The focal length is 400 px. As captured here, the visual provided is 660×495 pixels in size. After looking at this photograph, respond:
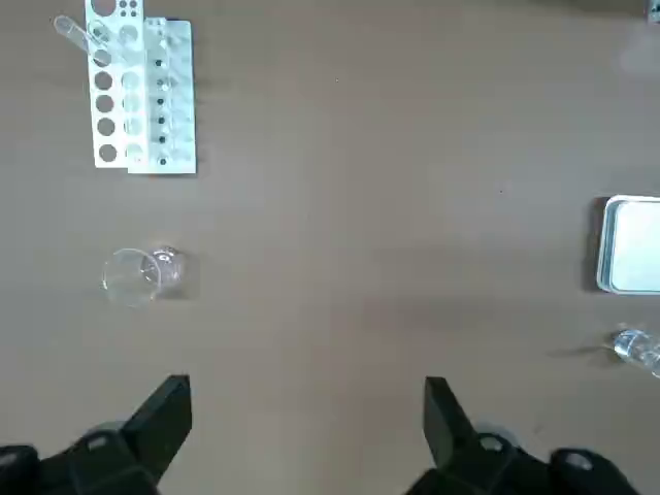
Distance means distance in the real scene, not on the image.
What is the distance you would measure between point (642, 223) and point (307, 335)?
53.4 centimetres

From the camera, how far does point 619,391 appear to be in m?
0.652

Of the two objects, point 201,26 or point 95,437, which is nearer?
point 95,437

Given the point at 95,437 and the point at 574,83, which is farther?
the point at 574,83

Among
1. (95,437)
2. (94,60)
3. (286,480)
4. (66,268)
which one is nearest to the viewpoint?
(95,437)

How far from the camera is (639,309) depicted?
2.096ft

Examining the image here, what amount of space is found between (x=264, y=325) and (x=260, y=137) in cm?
29.0

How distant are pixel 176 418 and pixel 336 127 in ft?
1.761

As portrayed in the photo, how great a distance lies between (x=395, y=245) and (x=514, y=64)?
32.6 centimetres

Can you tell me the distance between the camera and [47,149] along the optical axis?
1.972 ft

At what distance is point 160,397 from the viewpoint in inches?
4.77

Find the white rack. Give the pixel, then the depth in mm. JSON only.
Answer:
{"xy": [144, 95], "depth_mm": 501}

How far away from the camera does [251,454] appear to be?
0.654 meters

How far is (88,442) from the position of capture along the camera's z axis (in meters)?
0.095

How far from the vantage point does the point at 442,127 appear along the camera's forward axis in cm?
60.5

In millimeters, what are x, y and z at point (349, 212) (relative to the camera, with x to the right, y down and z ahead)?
(27, -62, 617)

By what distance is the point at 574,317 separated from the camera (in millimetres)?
638

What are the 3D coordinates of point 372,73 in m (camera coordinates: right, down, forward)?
(0.061, -0.269, 0.596)
